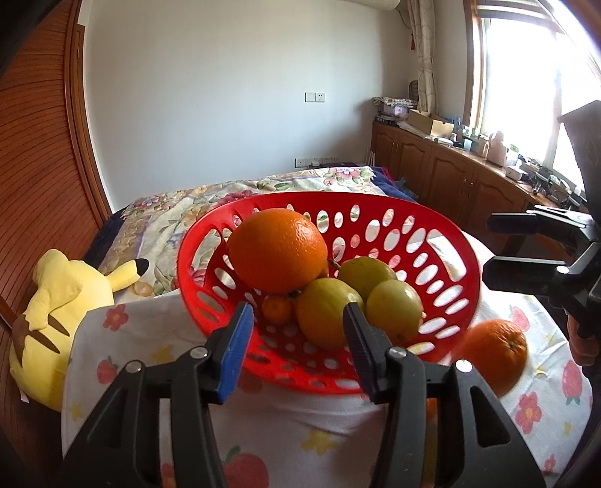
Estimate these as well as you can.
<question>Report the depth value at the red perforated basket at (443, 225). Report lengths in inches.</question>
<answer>Estimated at 7.7 inches.</answer>
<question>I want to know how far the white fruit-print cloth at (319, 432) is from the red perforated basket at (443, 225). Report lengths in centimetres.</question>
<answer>It comes to 21.8 centimetres.</answer>
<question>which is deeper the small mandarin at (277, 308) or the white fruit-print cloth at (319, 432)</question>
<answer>The small mandarin is deeper.</answer>
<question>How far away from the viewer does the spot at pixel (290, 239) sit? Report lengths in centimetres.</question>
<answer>I'd say 18.6 centimetres.</answer>
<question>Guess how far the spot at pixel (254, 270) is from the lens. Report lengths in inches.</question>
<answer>7.3 inches from the camera.</answer>
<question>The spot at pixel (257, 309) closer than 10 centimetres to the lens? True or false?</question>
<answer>false</answer>
